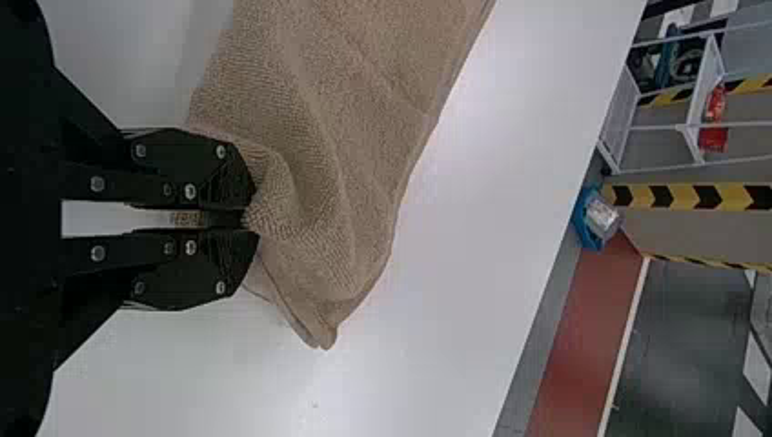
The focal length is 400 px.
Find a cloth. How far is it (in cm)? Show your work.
Position in the image: (323, 91)
Edge pixels: (197, 89), (408, 175)
Size in the image = sqrt((408 - 197)^2 + (175 - 89)^2) = 228 px
Physical size ≈ 15.5 cm
Distance from the camera = focal length * physical size / size in the image = 400 * 15.5 / 228 = 27.2 cm
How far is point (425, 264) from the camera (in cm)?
32.8
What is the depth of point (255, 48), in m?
0.218
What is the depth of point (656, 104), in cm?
226.2
